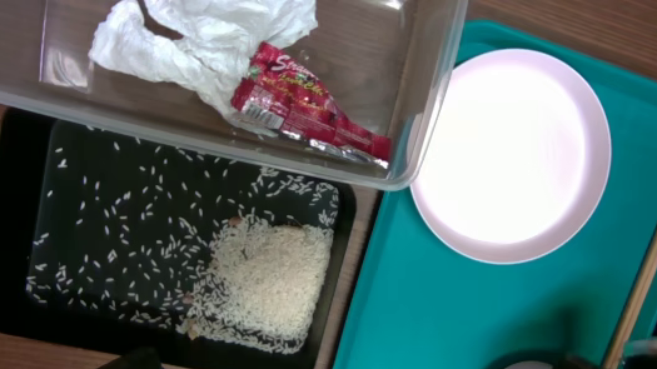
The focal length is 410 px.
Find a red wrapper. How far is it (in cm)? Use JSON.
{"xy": [308, 106], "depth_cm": 32.7}
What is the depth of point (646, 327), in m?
0.410
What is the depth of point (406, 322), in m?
0.390
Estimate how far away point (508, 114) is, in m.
0.364
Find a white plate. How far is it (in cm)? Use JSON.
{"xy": [512, 158], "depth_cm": 37.2}
